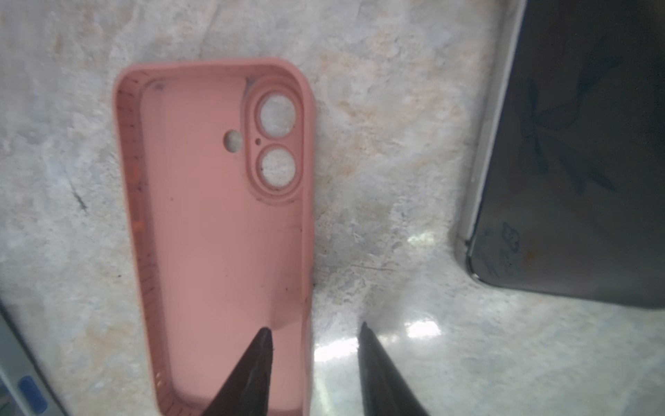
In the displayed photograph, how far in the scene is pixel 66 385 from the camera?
13.2 centimetres

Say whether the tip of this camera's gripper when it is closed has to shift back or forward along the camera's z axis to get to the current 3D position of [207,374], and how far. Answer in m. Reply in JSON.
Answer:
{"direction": "forward", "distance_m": 0.022}

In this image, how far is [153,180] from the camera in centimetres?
9.9

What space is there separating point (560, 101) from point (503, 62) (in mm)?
19

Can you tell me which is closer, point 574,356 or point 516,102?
point 516,102

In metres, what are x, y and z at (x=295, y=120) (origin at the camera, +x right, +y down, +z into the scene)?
(-0.007, -0.031, 0.086)

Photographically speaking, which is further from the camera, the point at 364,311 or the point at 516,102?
the point at 364,311

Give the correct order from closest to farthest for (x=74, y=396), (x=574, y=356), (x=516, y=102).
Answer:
(x=516, y=102) → (x=574, y=356) → (x=74, y=396)

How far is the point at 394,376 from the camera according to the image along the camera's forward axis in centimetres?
6.7

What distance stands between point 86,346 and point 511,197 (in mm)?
205

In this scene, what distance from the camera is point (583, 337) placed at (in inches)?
3.50

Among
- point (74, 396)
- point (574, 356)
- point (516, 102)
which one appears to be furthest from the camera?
point (74, 396)

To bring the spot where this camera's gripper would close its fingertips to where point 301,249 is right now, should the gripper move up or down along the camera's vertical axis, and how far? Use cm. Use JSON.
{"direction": "up", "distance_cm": 3.5}

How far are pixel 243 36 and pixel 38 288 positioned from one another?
156 mm

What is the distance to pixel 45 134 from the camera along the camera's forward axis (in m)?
0.102

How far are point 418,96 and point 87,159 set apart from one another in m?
0.138

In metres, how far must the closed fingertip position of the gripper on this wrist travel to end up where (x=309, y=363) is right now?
0.021

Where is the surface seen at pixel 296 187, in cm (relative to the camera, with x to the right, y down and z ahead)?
(-0.7, -0.8, 9.0)

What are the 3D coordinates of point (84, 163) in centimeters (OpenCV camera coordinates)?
(-10.1, -1.9, 10.3)

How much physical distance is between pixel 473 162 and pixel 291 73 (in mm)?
69

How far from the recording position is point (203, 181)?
96 millimetres

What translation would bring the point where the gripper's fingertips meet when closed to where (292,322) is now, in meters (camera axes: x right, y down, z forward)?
(-0.009, -0.003, 0.009)

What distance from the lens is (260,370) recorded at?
7.5 cm

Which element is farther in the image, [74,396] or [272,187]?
[74,396]

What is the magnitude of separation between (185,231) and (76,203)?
0.055 m

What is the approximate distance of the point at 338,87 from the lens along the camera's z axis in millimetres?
83

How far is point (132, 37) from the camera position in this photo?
0.089 m
